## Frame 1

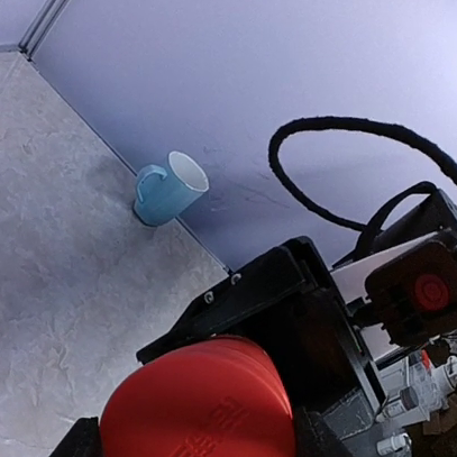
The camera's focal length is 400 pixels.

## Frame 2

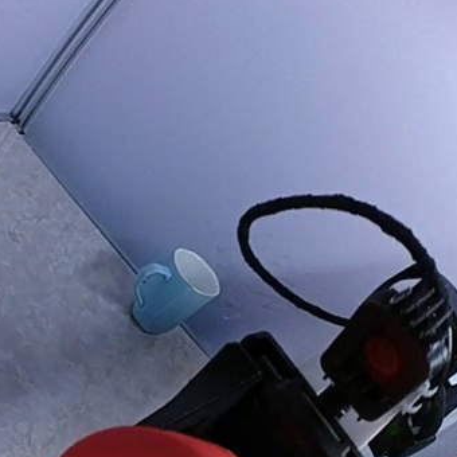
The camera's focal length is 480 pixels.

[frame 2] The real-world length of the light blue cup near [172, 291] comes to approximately 13.0 cm.
